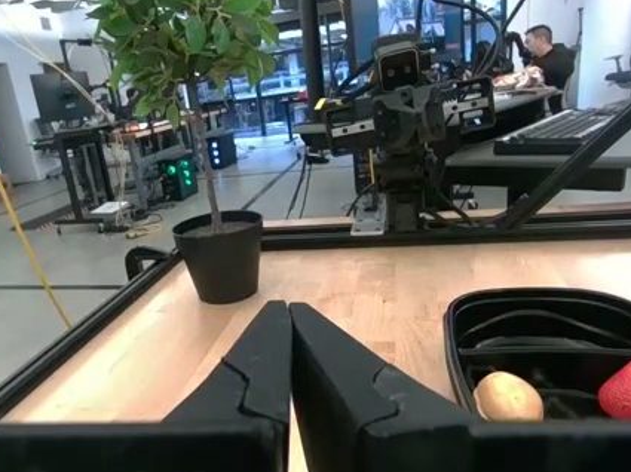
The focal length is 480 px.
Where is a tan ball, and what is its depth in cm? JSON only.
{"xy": [508, 401], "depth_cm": 32.0}
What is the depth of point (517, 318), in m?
0.427
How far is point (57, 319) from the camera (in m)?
2.795
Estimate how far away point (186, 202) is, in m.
5.284
